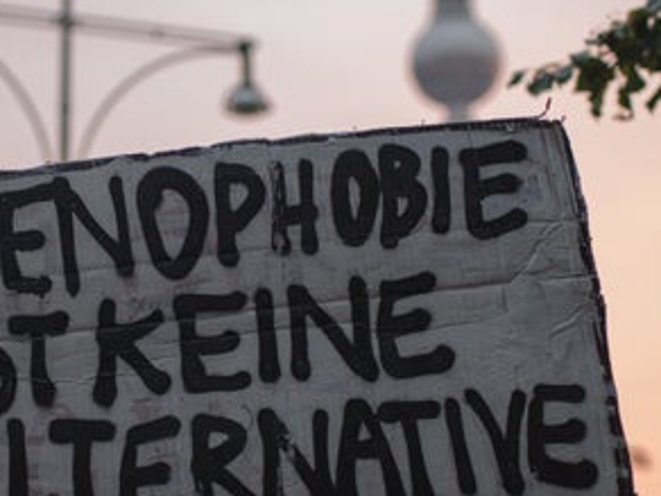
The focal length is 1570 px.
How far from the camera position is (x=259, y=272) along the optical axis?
3735 mm

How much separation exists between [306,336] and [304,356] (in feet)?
0.16

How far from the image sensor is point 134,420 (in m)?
3.57

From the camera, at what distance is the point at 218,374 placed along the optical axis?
11.9 ft

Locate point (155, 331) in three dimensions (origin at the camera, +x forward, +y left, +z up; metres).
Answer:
(3.66, 0.41, -0.20)

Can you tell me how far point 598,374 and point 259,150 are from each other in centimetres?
96

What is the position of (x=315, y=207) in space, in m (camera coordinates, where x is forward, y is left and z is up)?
(3.80, 0.04, 0.10)

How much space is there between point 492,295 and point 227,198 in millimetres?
670

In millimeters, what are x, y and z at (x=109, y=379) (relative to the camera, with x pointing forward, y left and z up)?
(3608, 512, -305)

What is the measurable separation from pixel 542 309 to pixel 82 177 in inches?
44.9

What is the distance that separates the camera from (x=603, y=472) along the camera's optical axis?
3610mm

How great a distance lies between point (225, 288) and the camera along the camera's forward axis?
3716mm

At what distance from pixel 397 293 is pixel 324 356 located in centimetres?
23

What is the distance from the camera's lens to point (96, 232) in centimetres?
374

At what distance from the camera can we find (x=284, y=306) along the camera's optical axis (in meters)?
3.71

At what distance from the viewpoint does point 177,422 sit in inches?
141

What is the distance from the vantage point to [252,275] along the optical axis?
3733 mm

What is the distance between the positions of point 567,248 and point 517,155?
0.26 meters
